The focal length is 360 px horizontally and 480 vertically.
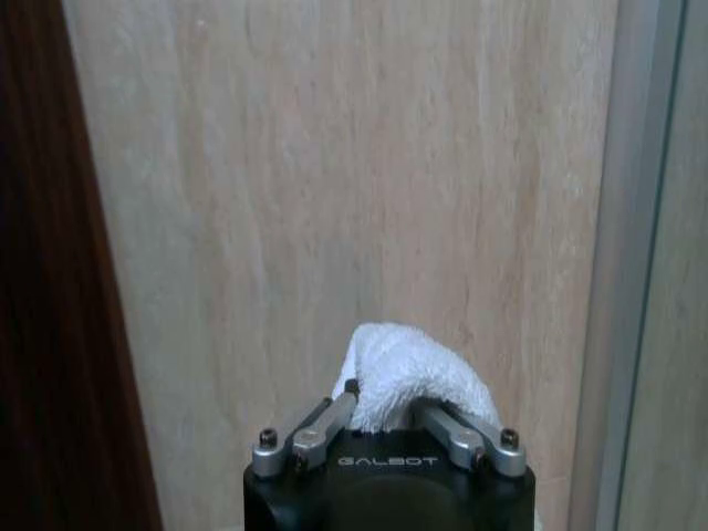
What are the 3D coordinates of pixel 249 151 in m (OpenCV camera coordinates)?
(-0.100, -0.083, 0.331)

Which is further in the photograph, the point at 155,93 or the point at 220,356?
the point at 220,356

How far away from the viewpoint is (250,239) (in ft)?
1.138

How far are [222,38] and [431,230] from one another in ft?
0.762

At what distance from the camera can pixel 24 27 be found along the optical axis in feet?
0.934

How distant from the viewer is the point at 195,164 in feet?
1.084

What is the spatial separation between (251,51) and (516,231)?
0.932 ft

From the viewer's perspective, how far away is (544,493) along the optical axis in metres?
0.422

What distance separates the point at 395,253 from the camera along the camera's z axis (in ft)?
1.179

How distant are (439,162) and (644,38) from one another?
0.190 metres

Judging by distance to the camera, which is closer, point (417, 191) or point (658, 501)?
point (417, 191)

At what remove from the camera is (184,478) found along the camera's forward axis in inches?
15.41

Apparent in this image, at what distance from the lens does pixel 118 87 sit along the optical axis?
314mm

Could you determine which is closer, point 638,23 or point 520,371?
point 638,23

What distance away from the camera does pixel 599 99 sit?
0.345 metres

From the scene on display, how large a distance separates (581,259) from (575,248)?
1.1cm

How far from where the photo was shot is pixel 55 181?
307mm

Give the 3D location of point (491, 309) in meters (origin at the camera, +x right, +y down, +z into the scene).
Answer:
(0.141, 0.031, 0.378)

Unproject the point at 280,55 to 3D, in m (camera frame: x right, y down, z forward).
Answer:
(-0.069, -0.143, 0.318)

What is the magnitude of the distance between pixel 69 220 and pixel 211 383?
169 mm

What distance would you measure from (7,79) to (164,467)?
30.4 cm
